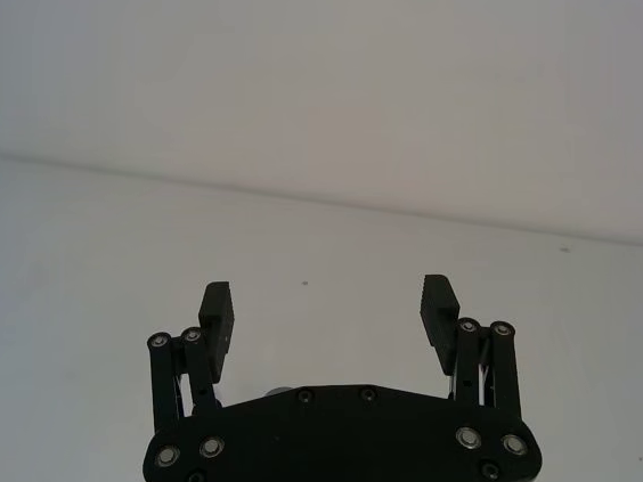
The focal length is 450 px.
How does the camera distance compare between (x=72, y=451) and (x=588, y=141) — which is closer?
(x=72, y=451)

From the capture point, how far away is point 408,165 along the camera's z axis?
0.505m

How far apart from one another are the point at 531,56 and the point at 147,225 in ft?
1.413

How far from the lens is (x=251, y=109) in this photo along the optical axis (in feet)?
1.644

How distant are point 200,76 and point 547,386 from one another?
0.451 meters

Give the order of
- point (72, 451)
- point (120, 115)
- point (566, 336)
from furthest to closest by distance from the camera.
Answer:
point (120, 115)
point (566, 336)
point (72, 451)

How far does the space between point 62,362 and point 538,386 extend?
367 millimetres

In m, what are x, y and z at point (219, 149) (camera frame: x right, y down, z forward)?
(-0.124, -0.111, 0.539)

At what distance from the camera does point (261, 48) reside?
1.510 ft

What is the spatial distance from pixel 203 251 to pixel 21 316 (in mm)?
171

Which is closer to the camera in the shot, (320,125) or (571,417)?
(571,417)

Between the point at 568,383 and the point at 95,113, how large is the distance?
0.579 metres

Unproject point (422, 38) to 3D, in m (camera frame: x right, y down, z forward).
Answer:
(0.097, -0.195, 0.428)

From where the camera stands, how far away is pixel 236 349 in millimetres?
361

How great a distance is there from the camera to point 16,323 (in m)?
0.370

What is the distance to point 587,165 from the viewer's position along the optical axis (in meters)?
0.468

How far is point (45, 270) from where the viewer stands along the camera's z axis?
1.399ft

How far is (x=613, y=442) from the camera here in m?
0.311

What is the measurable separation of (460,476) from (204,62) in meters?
0.480

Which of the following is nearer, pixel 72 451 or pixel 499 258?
pixel 72 451

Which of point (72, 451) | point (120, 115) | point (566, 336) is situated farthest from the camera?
point (120, 115)

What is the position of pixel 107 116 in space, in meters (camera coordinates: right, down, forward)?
(-0.266, -0.155, 0.546)

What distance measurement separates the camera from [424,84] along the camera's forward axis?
0.453m
